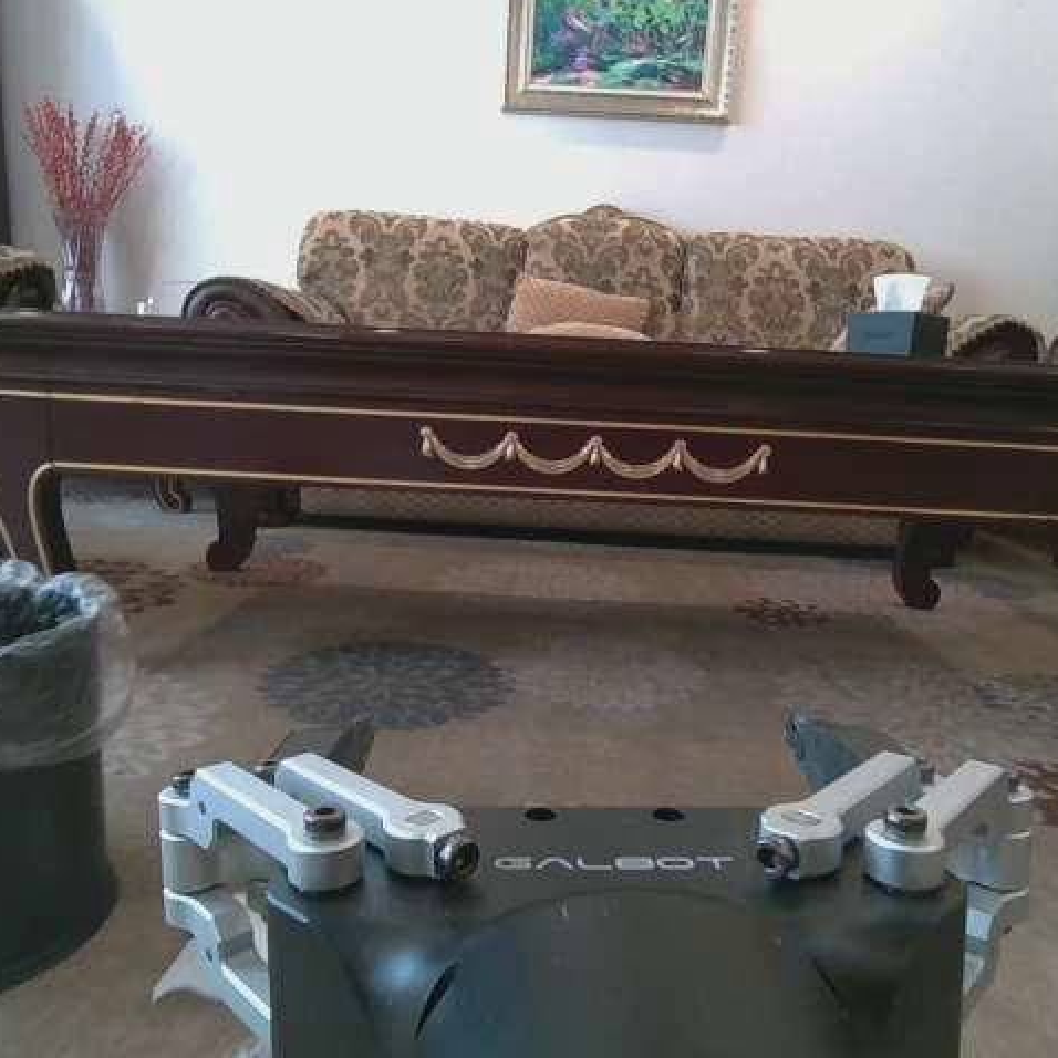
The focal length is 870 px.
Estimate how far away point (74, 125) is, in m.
2.895
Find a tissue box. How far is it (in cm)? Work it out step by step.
Position in the image: (873, 333)
Edge pixels: (848, 335), (946, 335)
Apparent span = 946 − 848 = 98 px
True span ≈ 15.2 cm
Depth = focal length × true span ÷ apparent span = 870 × 15.2 ÷ 98 = 134.9 cm
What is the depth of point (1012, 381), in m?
1.079
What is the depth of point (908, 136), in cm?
300.2
